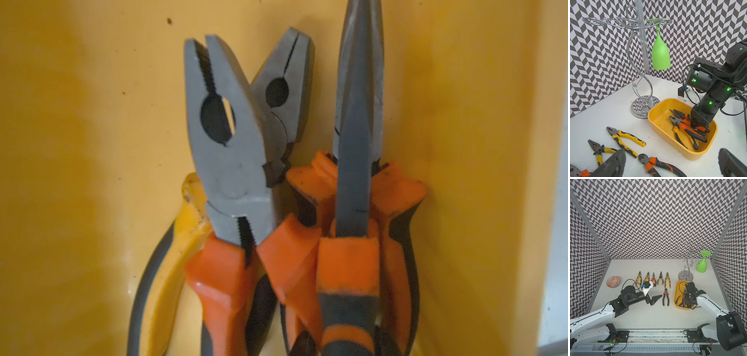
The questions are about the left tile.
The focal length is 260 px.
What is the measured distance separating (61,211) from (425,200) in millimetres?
136

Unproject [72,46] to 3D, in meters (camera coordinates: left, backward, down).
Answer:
(0.079, -0.118, -0.046)

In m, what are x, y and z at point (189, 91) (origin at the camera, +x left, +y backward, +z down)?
(0.028, -0.088, -0.024)

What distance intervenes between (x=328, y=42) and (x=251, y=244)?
7.9cm

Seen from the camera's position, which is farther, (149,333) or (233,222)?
(149,333)

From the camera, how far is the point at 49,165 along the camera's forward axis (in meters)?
0.111

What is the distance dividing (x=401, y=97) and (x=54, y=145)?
13.2 centimetres

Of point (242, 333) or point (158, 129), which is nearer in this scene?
point (242, 333)

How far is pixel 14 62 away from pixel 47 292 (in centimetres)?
7.4

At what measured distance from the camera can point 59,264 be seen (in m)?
0.113

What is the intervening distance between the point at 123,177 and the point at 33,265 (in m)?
0.040

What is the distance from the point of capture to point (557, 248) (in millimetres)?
93

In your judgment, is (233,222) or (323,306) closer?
(323,306)

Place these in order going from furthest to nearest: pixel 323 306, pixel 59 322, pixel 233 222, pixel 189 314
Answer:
pixel 189 314 → pixel 59 322 → pixel 233 222 → pixel 323 306

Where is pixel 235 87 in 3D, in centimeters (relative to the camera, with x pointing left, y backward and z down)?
(1.4, -8.5, -2.6)

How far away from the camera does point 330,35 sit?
10.5cm

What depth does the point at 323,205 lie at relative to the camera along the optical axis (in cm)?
8.8

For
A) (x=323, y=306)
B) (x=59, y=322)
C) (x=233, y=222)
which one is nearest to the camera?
(x=323, y=306)

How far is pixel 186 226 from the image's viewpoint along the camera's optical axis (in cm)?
10.9

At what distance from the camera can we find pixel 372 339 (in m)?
0.066

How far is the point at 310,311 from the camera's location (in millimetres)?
81

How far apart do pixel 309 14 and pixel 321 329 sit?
0.356 feet

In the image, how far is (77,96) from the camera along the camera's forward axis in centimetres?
11.9
